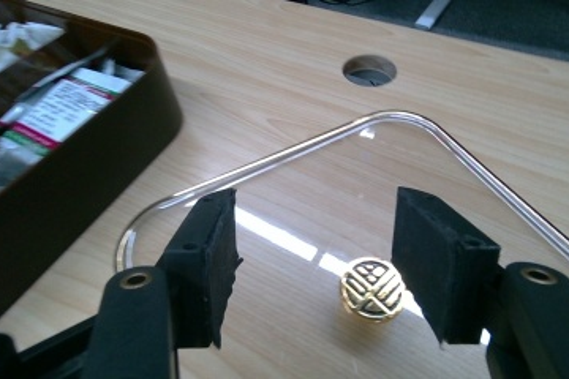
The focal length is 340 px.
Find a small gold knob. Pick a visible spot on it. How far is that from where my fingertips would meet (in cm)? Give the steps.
Where the fingertips would meet: at (314, 209), depth ≈ 11.2 cm
Small gold knob: at (370, 288), depth ≈ 18.1 cm
Forward = object depth − fingertip depth = 18.1 − 11.2 = 6.9 cm
Right of the fingertips ≈ 3.5 cm
Down from the fingertips ≈ 4.6 cm
Distance = √(forward² + right² + down²) = √(6.9² + 3.5² + 4.6²) = 9.0 cm
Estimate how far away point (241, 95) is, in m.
0.311
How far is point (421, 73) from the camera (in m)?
0.311
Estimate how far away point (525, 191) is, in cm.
23.1
